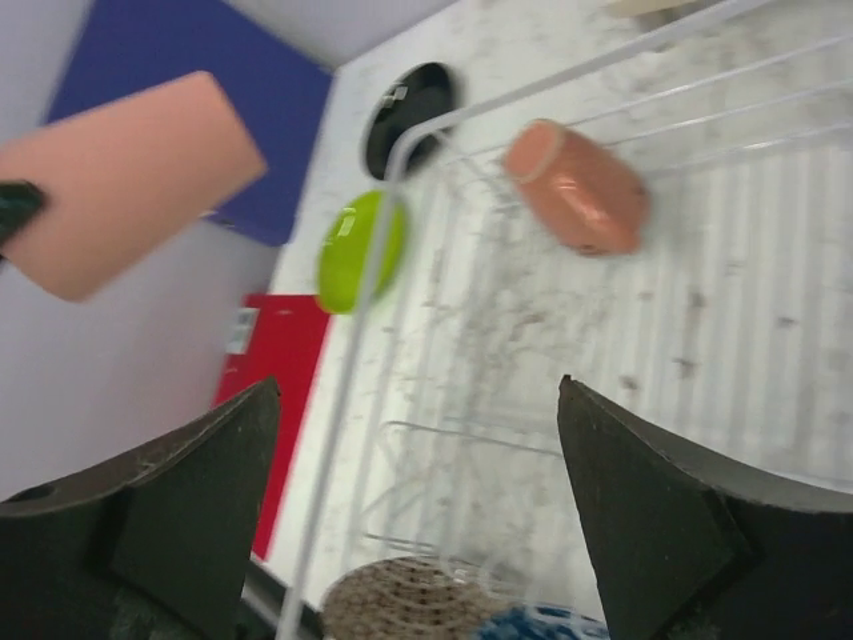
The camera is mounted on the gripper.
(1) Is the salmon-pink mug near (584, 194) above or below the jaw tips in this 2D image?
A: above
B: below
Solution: A
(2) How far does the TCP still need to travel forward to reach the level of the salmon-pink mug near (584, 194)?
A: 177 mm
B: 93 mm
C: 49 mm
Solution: A
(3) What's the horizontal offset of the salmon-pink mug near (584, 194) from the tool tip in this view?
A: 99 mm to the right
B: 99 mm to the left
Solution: A
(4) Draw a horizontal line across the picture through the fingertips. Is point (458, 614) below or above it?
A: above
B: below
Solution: B
